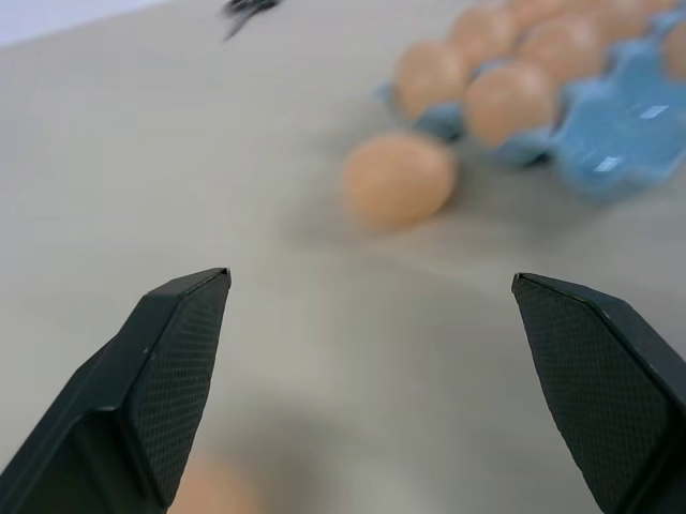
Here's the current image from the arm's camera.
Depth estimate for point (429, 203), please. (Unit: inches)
~7 in.
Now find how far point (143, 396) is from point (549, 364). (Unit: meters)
~0.08 m.
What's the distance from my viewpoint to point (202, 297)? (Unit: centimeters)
~8 cm.
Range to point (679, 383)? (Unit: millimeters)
~58 mm.
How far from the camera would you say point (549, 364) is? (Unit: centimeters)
~9 cm.
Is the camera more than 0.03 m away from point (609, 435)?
Yes.
